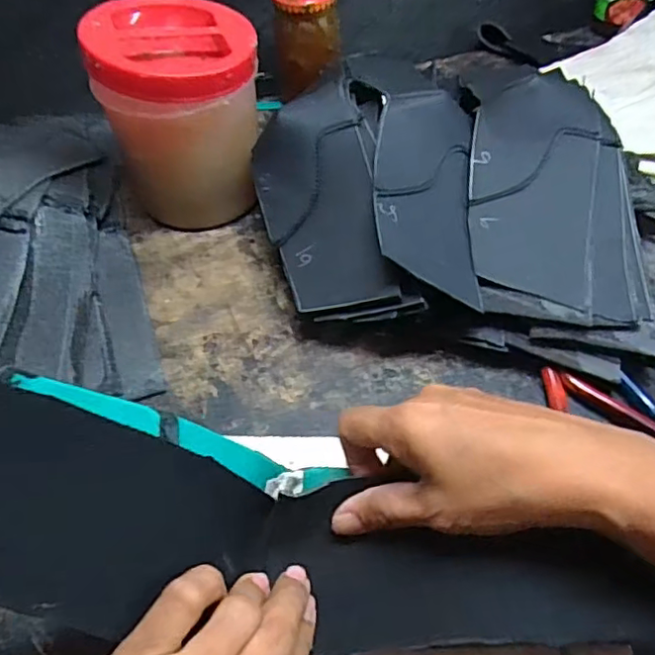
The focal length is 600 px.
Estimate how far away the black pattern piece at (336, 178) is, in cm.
42.1
